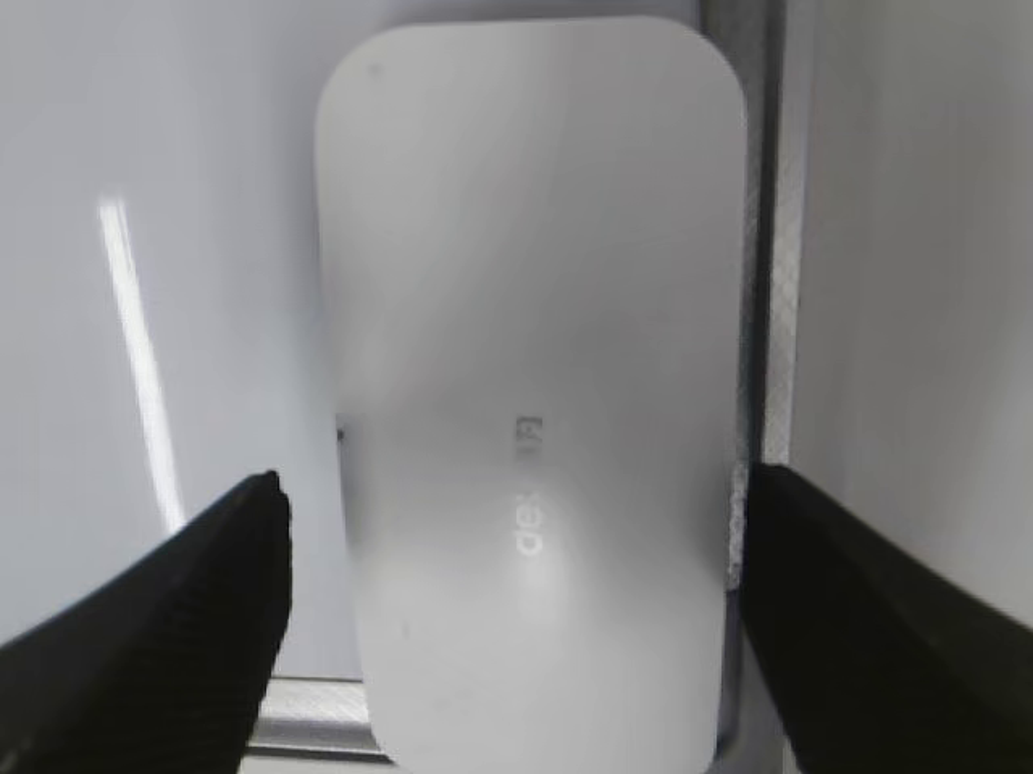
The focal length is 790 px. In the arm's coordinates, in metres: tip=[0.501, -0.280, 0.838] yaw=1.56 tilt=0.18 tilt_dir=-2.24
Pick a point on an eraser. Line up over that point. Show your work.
Eraser: at (533, 371)
Going straight down, the gripper lands at: (514, 514)
Offset right in the picture ~ 0.003 m
Offset up in the picture ~ 0.023 m
Picture right, in the arm's axes = (cos(yaw), sin(yaw)) = (cos(1.56), sin(1.56)) = (0.011, 1.000)
Picture up, in the arm's axes = (-sin(yaw), cos(yaw)) = (-1.000, 0.011)
Move = offset right * picture right + offset up * picture up = 0.003 * (0.011, 1.000) + 0.023 * (-1.000, 0.011) = (-0.023, 0.003) m
New position = tip + move = (0.501, -0.280) + (-0.023, 0.003) = (0.478, -0.277) m
Distance to move = sqrt((-0.023)**2 + 0.003**2) = 0.023 m
Lined up already (within 0.02 m)? 0.023 >= 0.02, so no
